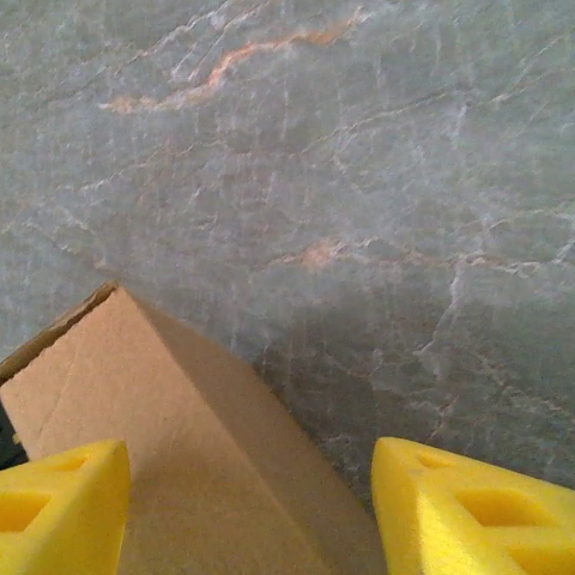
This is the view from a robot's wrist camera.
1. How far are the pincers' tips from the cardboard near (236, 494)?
0.9 centimetres
